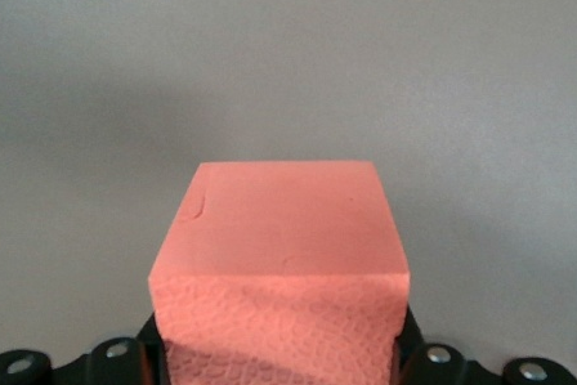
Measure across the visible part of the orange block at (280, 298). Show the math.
True span ≈ 5.9 cm
Opposite edges: (152, 298), (406, 298)
Apparent span = 406 - 152 = 254 px
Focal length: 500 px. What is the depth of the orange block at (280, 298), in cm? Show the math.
Depth = focal length * true span / apparent span = 500 * 5.9 / 254 = 11.6 cm
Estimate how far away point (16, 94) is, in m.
0.299
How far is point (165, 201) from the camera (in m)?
0.318
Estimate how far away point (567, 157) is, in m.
0.345
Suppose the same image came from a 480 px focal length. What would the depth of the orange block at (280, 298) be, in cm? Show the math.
Depth = focal length * true span / apparent span = 480 * 5.9 / 254 = 11.1 cm
